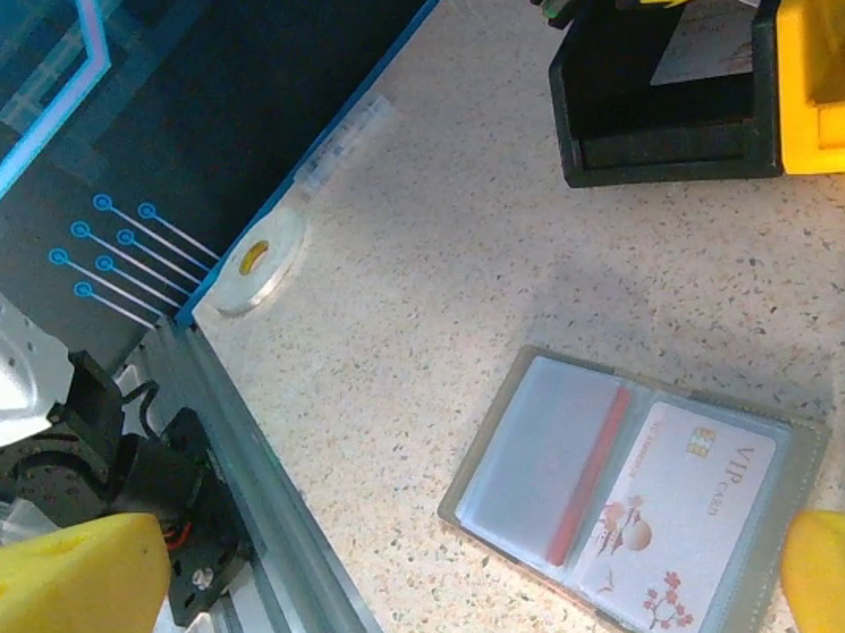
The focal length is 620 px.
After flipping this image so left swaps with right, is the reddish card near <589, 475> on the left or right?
left
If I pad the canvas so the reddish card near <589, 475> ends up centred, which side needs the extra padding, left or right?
right
